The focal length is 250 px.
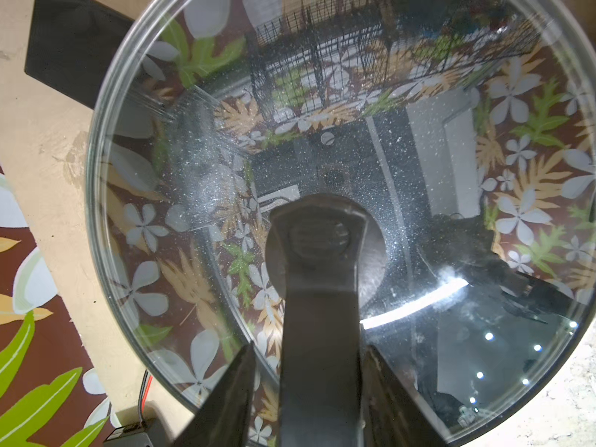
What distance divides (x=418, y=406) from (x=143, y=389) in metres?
0.35

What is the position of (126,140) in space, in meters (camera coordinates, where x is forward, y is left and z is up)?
(0.168, 0.111, 0.051)

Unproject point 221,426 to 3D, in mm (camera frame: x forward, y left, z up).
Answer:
(62, 18, -46)

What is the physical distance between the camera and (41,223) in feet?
0.95

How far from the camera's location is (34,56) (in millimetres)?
205

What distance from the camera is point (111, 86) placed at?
0.14m

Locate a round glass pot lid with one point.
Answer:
(420,174)

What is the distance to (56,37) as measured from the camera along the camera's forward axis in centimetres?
19.9

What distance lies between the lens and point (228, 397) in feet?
0.23

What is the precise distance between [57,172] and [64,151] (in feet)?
0.08

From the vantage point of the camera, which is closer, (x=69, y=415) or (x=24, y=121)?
(x=24, y=121)

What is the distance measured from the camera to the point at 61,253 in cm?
29.5

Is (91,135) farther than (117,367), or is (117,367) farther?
(117,367)

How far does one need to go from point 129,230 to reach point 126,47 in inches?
4.12

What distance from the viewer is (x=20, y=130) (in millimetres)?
272

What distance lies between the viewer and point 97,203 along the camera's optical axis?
0.17m

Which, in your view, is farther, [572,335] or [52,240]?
[52,240]

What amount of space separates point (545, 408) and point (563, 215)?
0.746 ft
